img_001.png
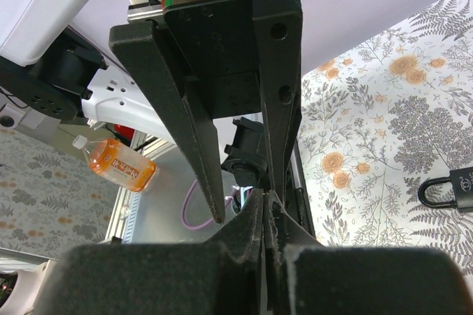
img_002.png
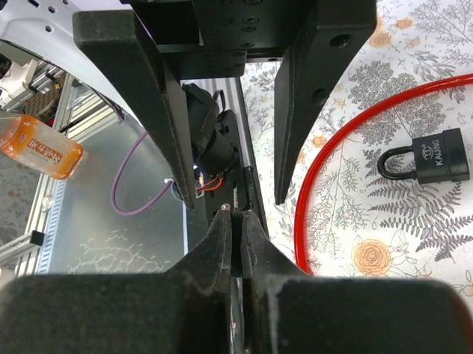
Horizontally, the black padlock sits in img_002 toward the right.
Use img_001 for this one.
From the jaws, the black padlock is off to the right as seen in the photo.
